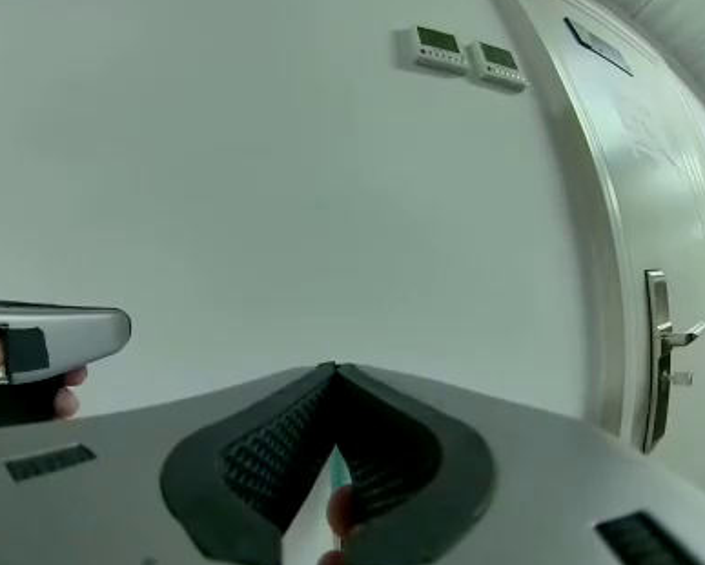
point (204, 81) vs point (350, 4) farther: point (350, 4)
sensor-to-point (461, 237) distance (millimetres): 299
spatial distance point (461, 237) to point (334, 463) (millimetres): 257
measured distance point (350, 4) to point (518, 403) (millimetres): 618
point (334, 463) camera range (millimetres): 226
